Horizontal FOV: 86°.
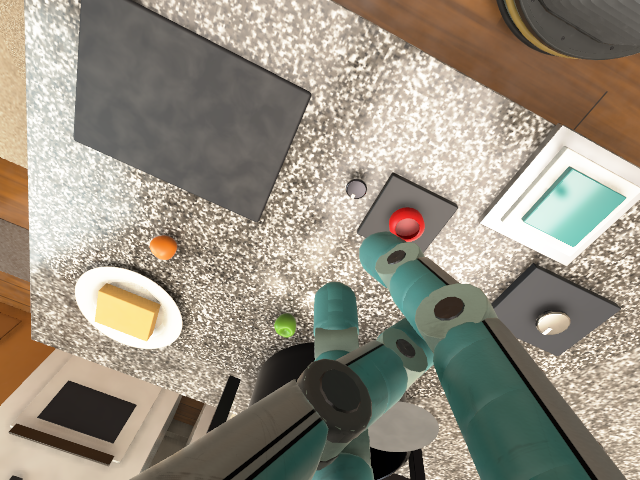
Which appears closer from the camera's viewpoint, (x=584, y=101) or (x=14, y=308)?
(x=584, y=101)

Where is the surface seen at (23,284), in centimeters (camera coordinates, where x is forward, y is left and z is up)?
(195.1, 167.9, -25.2)

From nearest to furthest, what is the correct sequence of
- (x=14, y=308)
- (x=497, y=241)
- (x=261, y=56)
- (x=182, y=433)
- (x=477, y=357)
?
(x=477, y=357)
(x=261, y=56)
(x=497, y=241)
(x=14, y=308)
(x=182, y=433)

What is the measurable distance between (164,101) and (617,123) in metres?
1.44

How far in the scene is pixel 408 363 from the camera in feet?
0.33

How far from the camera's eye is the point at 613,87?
1.14 m

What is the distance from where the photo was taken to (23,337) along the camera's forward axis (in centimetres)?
194.2

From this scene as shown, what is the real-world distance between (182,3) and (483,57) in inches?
39.79

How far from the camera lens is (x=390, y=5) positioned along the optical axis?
3.586 ft

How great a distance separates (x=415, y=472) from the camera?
33.36 inches

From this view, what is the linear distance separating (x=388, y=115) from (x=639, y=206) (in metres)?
0.45

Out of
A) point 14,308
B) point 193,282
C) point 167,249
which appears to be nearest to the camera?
point 167,249

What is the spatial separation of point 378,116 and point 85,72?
0.47 meters

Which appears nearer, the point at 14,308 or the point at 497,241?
the point at 497,241

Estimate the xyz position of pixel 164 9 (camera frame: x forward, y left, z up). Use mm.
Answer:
(505, 228, 338)

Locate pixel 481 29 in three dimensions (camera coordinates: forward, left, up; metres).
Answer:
(1.099, -0.515, 0.671)

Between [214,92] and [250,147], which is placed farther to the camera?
[250,147]

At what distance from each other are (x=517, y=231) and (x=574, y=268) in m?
0.15

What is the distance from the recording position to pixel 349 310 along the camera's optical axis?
138 millimetres

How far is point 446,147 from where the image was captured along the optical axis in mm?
561

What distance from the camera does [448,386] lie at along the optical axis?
69mm

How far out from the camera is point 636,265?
63.2 centimetres
